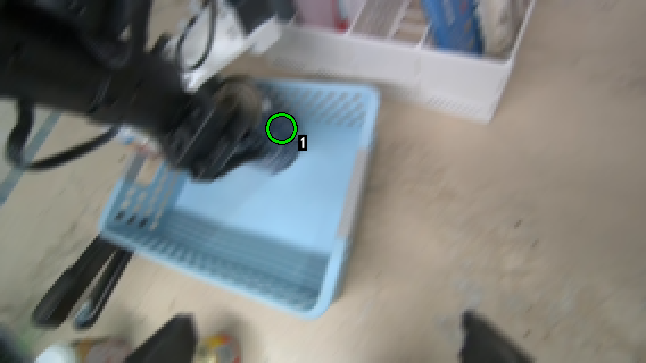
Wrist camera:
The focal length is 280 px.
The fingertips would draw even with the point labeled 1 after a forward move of 263 mm.
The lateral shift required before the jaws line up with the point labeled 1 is 56 mm left.
